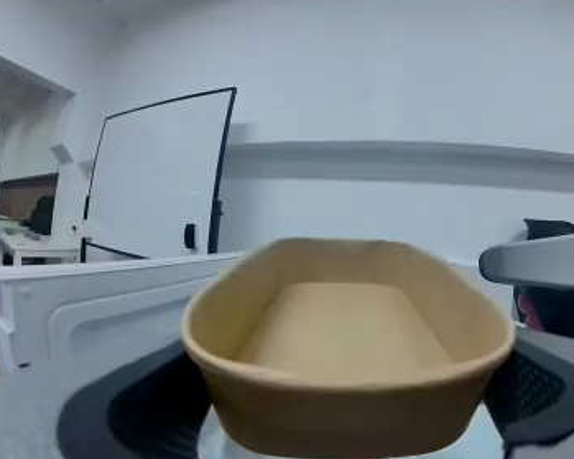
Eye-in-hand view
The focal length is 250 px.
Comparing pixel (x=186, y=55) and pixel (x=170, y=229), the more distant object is pixel (x=186, y=55).
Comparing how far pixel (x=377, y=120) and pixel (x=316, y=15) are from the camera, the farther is pixel (x=316, y=15).
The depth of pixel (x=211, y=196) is 1.17 m.
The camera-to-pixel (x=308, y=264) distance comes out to 0.17 m.
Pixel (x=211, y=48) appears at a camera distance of 1.53 m.
